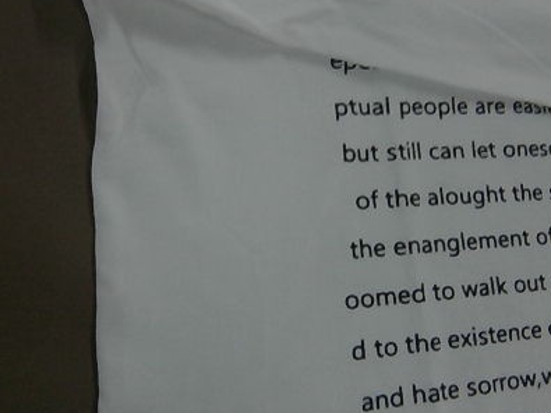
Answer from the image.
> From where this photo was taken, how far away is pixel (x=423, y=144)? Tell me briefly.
Depth: 30.8 cm.
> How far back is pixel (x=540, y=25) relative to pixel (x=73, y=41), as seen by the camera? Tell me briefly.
Estimated 7.2 cm.
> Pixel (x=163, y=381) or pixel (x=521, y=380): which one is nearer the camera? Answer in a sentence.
It looks like pixel (x=163, y=381) is nearer.
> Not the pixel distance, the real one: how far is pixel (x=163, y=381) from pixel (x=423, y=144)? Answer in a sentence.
I'd say 15.9 cm.
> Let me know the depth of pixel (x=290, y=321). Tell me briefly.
Approximately 27.7 cm.
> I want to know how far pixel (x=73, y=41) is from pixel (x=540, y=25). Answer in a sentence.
My estimate is 23.2 cm.
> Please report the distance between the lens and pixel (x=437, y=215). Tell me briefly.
Maybe 30.6 cm.
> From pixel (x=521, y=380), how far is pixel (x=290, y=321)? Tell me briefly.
11.8 cm or so.
